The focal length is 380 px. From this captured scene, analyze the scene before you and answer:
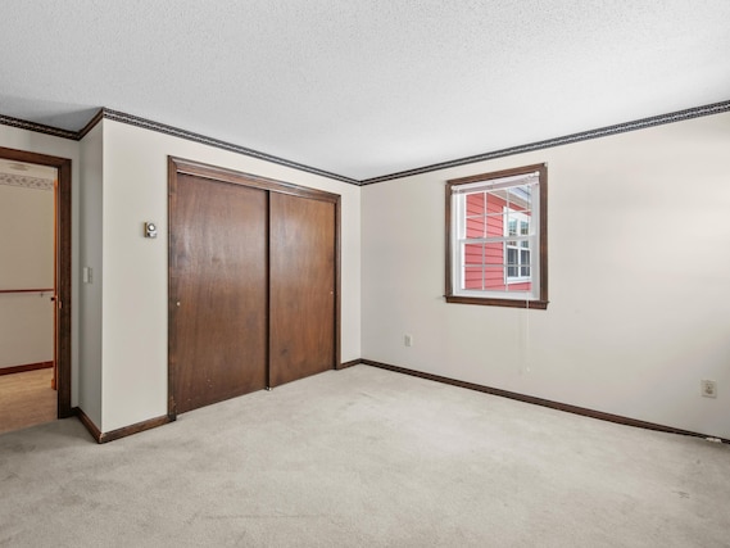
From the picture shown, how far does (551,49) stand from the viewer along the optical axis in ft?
6.59

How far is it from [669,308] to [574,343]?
2.34 feet

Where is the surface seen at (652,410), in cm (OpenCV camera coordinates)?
(220, 104, 293)

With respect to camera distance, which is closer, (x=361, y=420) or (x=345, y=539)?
(x=345, y=539)

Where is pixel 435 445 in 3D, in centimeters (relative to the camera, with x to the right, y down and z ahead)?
(49, 119, 262)

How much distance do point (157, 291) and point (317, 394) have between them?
1.72 m

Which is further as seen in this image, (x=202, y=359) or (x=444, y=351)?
(x=444, y=351)

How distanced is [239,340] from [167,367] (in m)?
0.72

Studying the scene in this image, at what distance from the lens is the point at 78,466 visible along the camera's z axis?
7.55ft

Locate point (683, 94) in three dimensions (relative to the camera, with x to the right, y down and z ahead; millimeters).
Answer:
(2098, -1185, 2530)

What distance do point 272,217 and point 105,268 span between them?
5.24ft

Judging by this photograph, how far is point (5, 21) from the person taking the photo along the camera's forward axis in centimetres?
173

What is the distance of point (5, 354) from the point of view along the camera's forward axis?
4282mm

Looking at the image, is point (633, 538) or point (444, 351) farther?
point (444, 351)

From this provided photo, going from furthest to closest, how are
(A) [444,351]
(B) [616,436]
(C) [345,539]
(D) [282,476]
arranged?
1. (A) [444,351]
2. (B) [616,436]
3. (D) [282,476]
4. (C) [345,539]

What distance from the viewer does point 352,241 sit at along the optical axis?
15.7ft

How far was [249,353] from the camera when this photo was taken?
3693 mm

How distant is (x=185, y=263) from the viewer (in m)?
3.17

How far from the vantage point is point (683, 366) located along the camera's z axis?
2.82 meters

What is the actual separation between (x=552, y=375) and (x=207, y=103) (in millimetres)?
3537

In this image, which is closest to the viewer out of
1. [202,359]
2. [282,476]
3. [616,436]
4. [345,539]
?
[345,539]

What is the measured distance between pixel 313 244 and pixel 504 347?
2.30 m

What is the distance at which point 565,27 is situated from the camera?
1.83 meters
